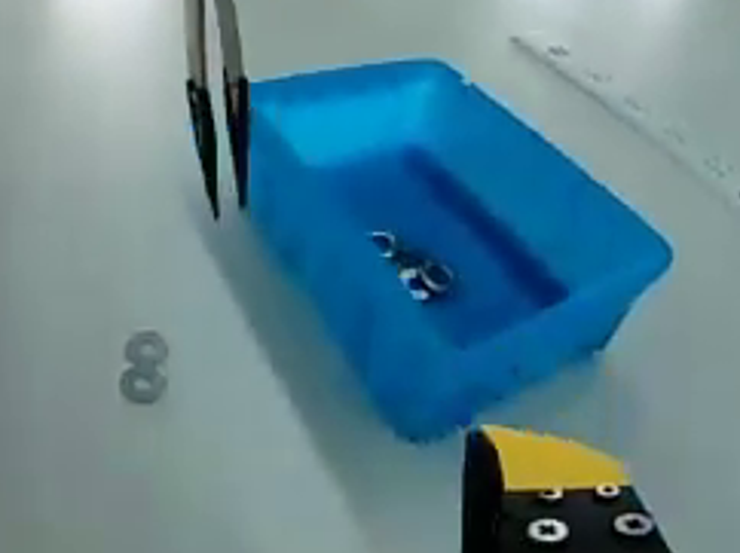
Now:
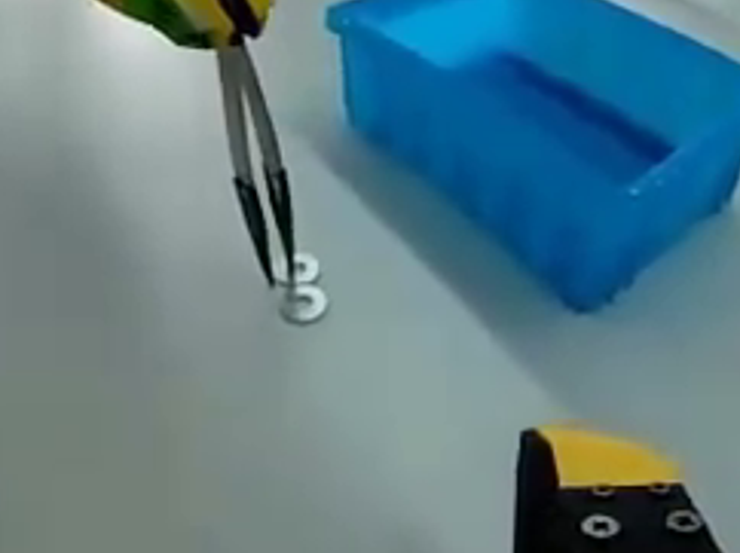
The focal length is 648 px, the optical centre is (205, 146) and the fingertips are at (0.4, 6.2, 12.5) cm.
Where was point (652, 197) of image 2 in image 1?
[508, 344]
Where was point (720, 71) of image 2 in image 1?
[619, 224]
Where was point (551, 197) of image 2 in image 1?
[400, 327]
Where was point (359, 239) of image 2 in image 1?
[213, 326]
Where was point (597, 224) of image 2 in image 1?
[442, 362]
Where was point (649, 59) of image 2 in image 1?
[554, 194]
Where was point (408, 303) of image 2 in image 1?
[243, 401]
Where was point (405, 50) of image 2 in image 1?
[292, 150]
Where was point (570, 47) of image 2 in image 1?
[480, 160]
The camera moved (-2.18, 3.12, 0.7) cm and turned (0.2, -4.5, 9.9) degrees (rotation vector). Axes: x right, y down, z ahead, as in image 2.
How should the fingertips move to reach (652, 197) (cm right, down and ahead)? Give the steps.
In image 1: (508, 344)
Lens distortion: too large to triangulate
Depth by eye ≈ 15.1 cm
Right of the camera ≈ 12.6 cm
Down from the camera ≈ 1.4 cm
Offset = (right, down, depth) − fingertips = (12.6, 1.4, 15.1) − (0.4, 6.2, 12.5) = (12.2, -4.8, 2.6) cm
Between the fingers? no
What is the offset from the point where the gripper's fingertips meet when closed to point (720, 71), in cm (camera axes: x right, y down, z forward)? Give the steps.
In image 1: (619, 224)
Lens distortion: too large to triangulate
Depth by eye ≈ 20.0 cm
Right of the camera ≈ 20.8 cm
Down from the camera ≈ -3.0 cm
Offset = (right, down, depth) − fingertips = (20.8, -3.0, 20.0) − (0.4, 6.2, 12.5) = (20.4, -9.2, 7.5) cm
Between the fingers? no
